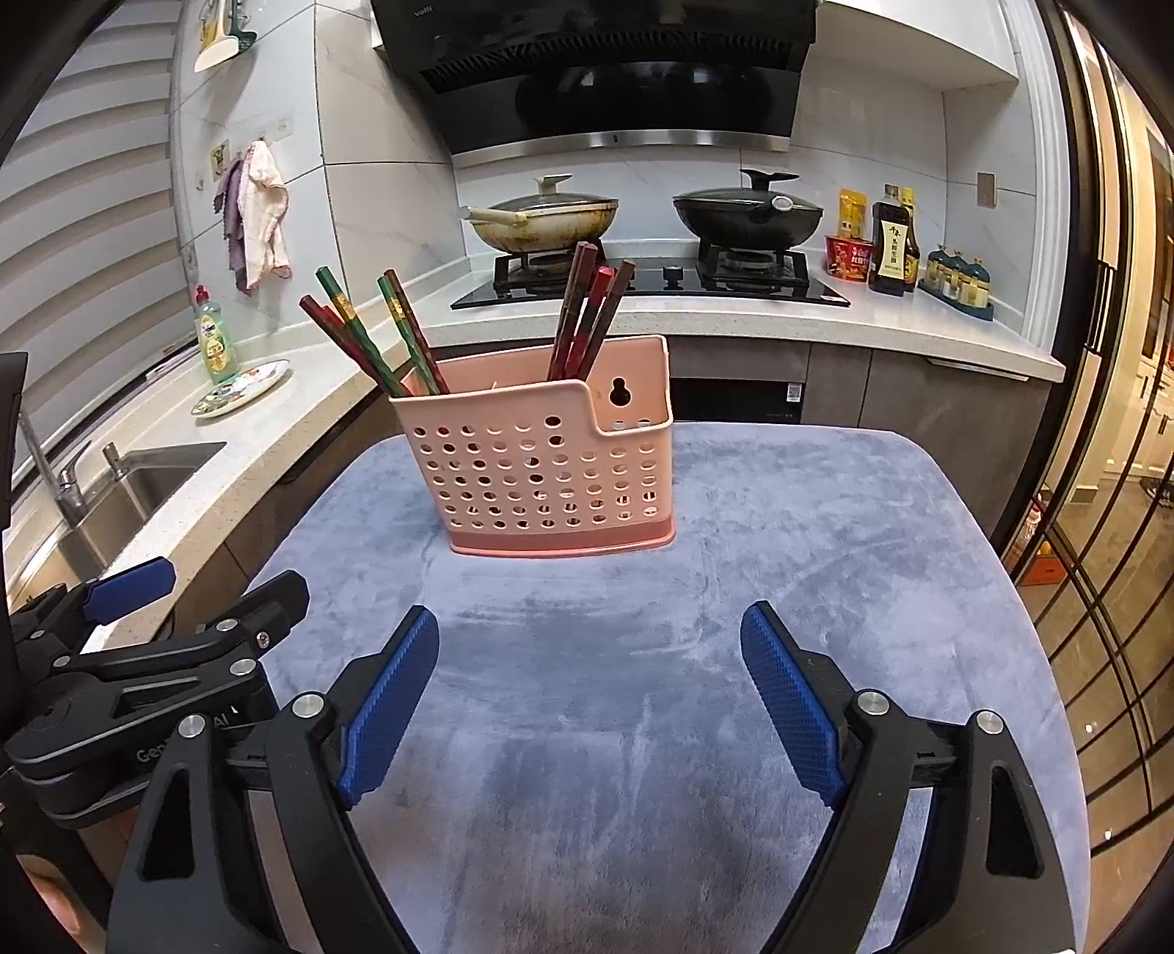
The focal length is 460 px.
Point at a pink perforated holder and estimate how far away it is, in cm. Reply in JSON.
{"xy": [548, 468], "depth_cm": 30.1}
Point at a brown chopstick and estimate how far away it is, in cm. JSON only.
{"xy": [625, 269], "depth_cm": 21.0}
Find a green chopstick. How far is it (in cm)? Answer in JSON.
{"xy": [332, 286], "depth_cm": 21.8}
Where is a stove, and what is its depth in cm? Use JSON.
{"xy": [723, 273], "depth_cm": 82.8}
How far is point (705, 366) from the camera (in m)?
0.717
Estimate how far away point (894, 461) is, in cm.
39.7
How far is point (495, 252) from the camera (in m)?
1.170
